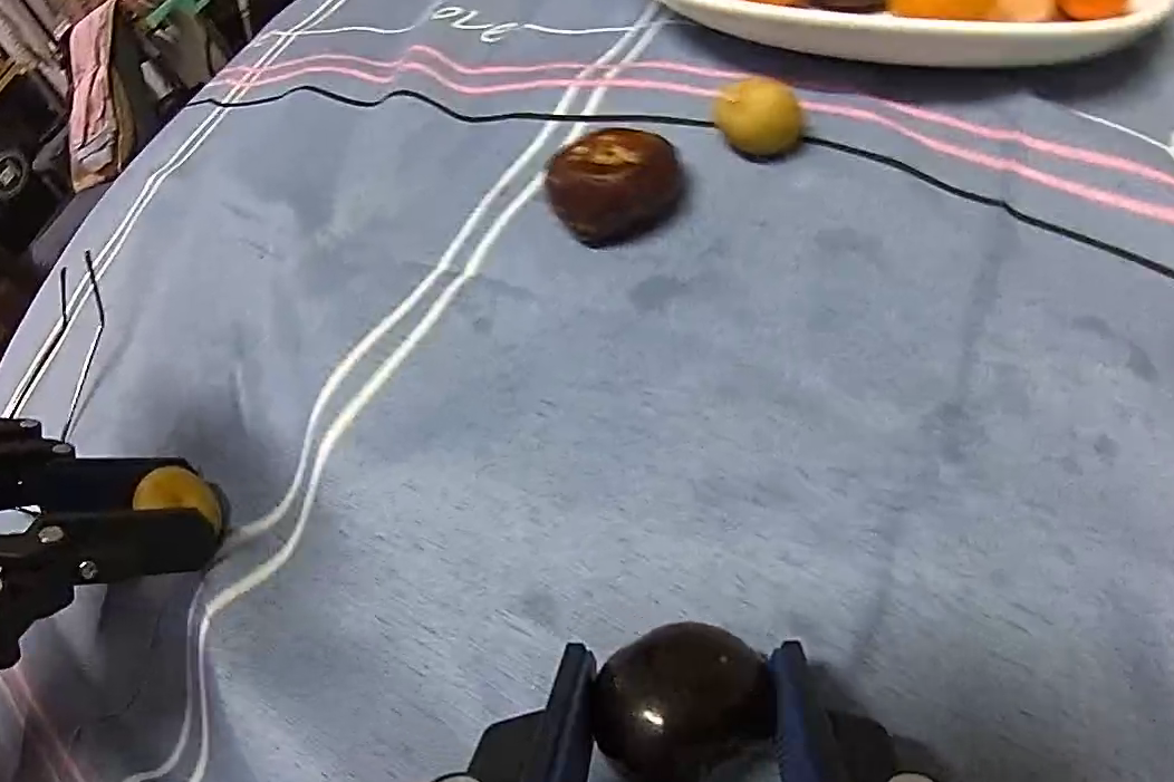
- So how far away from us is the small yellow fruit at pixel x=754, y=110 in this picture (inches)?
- That's 7.3 inches.
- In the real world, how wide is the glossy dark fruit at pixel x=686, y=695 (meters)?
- I'd estimate 0.031 meters.
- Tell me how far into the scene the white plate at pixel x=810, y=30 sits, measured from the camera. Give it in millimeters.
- Maybe 187 millimeters.
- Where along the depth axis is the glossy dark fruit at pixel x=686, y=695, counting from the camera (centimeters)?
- It's roughly 11.0 centimeters from the lens.
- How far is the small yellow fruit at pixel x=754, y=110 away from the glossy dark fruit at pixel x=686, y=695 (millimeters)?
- The distance is about 169 millimeters.
